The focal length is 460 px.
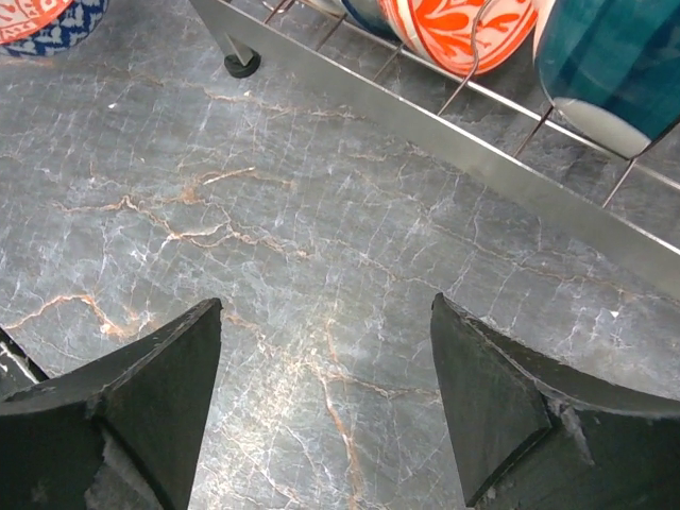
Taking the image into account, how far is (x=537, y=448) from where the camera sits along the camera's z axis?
0.07m

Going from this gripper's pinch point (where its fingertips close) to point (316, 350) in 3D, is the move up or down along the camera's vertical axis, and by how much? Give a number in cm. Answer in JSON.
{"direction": "down", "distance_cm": 3.1}

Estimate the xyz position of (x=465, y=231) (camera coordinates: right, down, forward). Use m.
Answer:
(0.064, -0.012, 0.234)

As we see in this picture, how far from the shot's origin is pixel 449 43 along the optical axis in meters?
0.22

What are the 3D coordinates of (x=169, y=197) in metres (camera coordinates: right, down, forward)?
(-0.107, -0.036, 0.285)

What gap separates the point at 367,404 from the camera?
21.9 centimetres

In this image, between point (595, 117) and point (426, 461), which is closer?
point (595, 117)

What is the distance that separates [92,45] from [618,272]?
1.268ft

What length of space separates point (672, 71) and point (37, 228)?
1.131ft

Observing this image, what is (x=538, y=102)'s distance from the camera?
247 mm

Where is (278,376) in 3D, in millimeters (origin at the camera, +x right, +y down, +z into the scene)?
(-31, 62, 233)

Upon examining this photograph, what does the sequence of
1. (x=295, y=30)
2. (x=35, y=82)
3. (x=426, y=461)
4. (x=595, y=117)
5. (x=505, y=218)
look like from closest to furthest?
(x=595, y=117) < (x=426, y=461) < (x=505, y=218) < (x=295, y=30) < (x=35, y=82)

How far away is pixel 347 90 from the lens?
20.0 centimetres

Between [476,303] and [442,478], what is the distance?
8.0 cm

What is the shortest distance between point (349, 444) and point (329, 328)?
0.06 m

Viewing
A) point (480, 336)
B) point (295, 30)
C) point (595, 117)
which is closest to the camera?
point (480, 336)

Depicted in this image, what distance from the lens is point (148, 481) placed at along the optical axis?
3.46 inches

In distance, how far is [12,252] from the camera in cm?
30.2

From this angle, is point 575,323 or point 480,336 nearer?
point 480,336

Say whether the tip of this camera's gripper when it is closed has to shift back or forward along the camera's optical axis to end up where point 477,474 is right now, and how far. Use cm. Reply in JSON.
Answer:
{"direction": "back", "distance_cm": 4.7}

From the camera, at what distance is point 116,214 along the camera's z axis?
291 millimetres

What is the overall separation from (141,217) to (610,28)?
0.844ft

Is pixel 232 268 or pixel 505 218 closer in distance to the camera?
pixel 505 218

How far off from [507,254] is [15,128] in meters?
0.36

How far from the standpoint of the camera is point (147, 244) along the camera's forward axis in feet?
0.91

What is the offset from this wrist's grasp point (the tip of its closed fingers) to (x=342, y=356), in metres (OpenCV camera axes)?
(0.006, 0.033, 0.079)

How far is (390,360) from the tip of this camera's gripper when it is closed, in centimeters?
8.6
